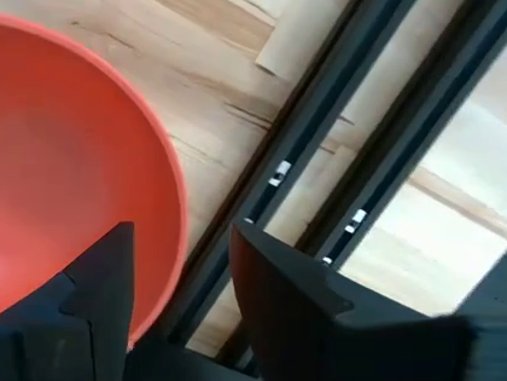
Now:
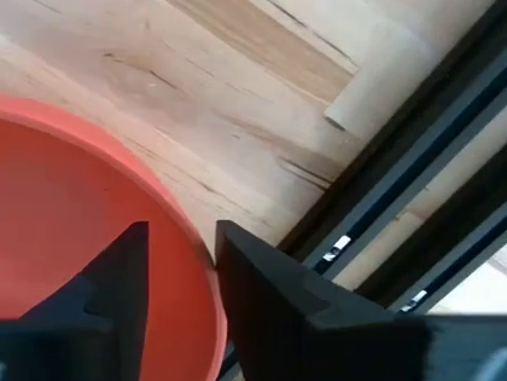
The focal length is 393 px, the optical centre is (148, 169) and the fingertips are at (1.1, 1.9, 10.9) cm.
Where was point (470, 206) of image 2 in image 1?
[387, 133]
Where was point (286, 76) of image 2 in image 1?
[220, 32]
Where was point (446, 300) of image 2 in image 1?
[379, 221]
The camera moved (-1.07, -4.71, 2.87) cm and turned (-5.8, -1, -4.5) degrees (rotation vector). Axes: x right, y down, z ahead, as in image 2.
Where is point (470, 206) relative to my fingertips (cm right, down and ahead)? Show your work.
In image 1: (387, 133)
Lens distortion: small
With the camera's turn undone = (387, 133) rotated by (5.8, 1, 4.5) degrees = (403, 112)
Shift in y = 112 − 206 = -94 px
Pixels from centre = 112 − 169 = -57 px
Depth = (focal length × move down − pixels from centre × move ahead) ÷ shift = (393 × (-4.71) − (-57) × 2.87) ÷ (-94) = (-1851.03 − (-163.59)) ÷ (-94) = -1687.44 ÷ (-94) = 18.0 cm
Right of the camera ≈ 14.9 cm
Down from the camera ≈ 1.7 cm
From the fingertips = (right, down, depth) − fingertips = (14.9, 1.7, 18.0) − (1.1, 1.9, 10.9) = (13.8, -0.2, 7.1) cm
Is that point where the fingertips would close? no
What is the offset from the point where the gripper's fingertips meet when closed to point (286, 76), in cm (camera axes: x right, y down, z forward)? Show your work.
In image 1: (220, 32)
Lens distortion: small
With the camera's turn undone = (220, 32) rotated by (5.8, 1, 4.5) degrees = (243, -8)
Shift in y = -8 − 76 = -84 px
Pixels from centre = -8 − 169 = -177 px
Depth = (focal length × move down − pixels from centre × move ahead) ÷ shift = (393 × (-4.71) − (-177) × 2.87) ÷ (-84) = (-1851.03 − (-507.99)) ÷ (-84) = -1343.04 ÷ (-84) = 16.0 cm
Right of the camera = (x − centre x) × depth ÷ focal length = (286 − 148) × 16.0 ÷ 393 = 5.6 cm
Down from the camera = (y − centre y) × depth ÷ focal length = (76 − 169) × 16.0 ÷ 393 = -3.8 cm
From the fingertips = (right, down, depth) − fingertips = (5.6, -3.8, 16.0) − (1.1, 1.9, 10.9) = (4.5, -5.7, 5.1) cm
Is that point where the fingertips would close? no
